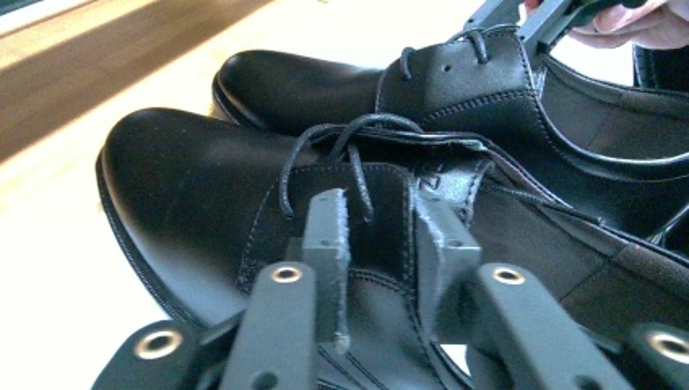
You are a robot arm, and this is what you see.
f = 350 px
[request] So is point <147, 129> further from the camera than 10 centimeters, would you say?
[A] Yes
[B] No
[reply] A
[request] So is point <158, 314> further from the camera than 12 centimeters, would you say?
[A] Yes
[B] No
[reply] A
[request] So is point <434, 303> further from the camera than 3.1 centimeters, would you say?
[A] No
[B] Yes
[reply] B
[request] So is point <415, 25> further from the camera than 90 centimeters, would you say?
[A] No
[B] Yes
[reply] A
[request] So is point <203, 293> further from the camera than 9 centimeters, would you say?
[A] Yes
[B] No
[reply] A
